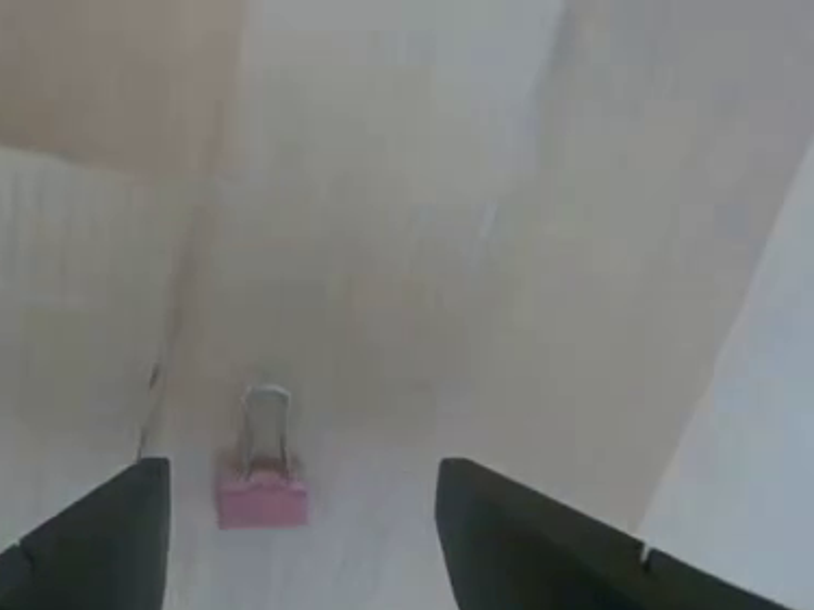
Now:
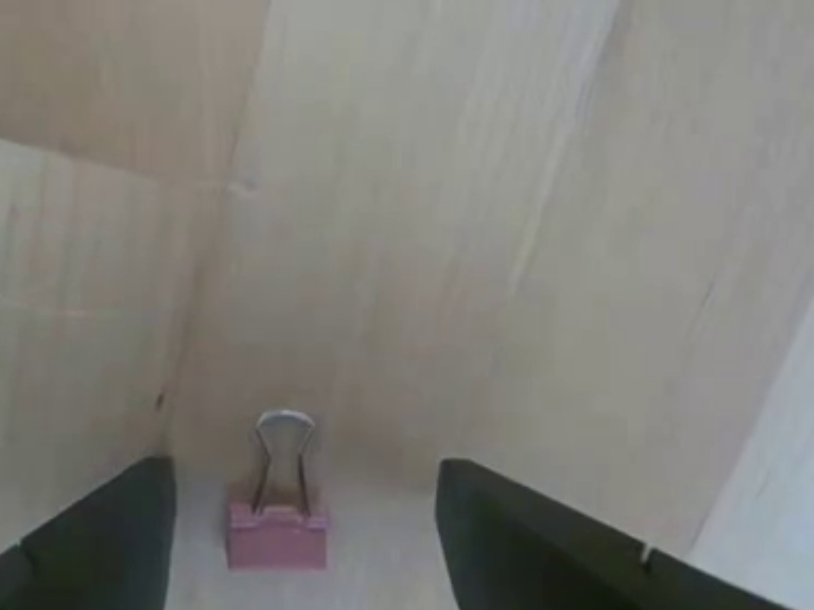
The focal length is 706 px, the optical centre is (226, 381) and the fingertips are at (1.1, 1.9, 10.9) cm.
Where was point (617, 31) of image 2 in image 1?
[559, 39]
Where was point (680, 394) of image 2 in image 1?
[630, 362]
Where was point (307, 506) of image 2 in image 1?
[289, 471]
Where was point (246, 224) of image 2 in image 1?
[226, 216]
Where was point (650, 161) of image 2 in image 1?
[595, 154]
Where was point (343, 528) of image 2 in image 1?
[324, 487]
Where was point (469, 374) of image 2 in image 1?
[434, 348]
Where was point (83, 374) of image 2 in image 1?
[84, 356]
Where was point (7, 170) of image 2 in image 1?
[9, 174]
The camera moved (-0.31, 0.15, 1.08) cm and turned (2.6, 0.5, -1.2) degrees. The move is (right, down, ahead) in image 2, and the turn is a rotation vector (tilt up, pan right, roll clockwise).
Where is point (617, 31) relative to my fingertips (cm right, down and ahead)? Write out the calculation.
Match in image 1: (559, 39)
Lens distortion: small
With the camera's turn undone = (559, 39) rotated by (-2.6, -0.5, 1.2) degrees = (551, 86)
Parallax in x = 551 - 617 = -66 px
Pixels from centre = 551 - 226 = 325 px
Depth = (focal length * move right - pixels from centre * move ahead) / parallax = (706 * (-0.31) - 325 * 1.08) / (-66) = (-218.86 - 351) / (-66) = -569.86 / (-66) = 8.6 cm
Right of the camera = (x - centre x) * depth / focal length = (617 - 226) * 8.6 / 706 = 4.8 cm
Down from the camera = (y - centre y) * depth / focal length = (31 - 381) * 8.6 / 706 = -4.3 cm
From the fingertips = (right, down, depth) - fingertips = (4.8, -4.3, 8.6) - (1.1, 1.9, 10.9) = (3.7, -6.2, -2.3) cm
If I closed now, would that point be between the fingertips? no
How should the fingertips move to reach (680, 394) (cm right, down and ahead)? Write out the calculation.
Match in image 1: (630, 362)
Lens distortion: small
With the camera's turn undone = (630, 362) rotated by (-2.6, -0.5, 1.2) degrees = (622, 402)
Parallax in x = 622 - 680 = -58 px
Pixels from centre = 622 - 226 = 396 px
Depth = (focal length * move right - pixels from centre * move ahead) / parallax = (706 * (-0.31) - 396 * 1.08) / (-58) = (-218.86 - 427.68) / (-58) = -646.54 / (-58) = 11.1 cm
Right of the camera = (x - centre x) * depth / focal length = (680 - 226) * 11.1 / 706 = 7.1 cm
Down from the camera = (y - centre y) * depth / focal length = (394 - 381) * 11.1 / 706 = 0.2 cm
From the fingertips = (right, down, depth) - fingertips = (7.1, 0.2, 11.1) - (1.1, 1.9, 10.9) = (6.0, -1.7, 0.2) cm
If I closed now, would that point be between the fingertips? no
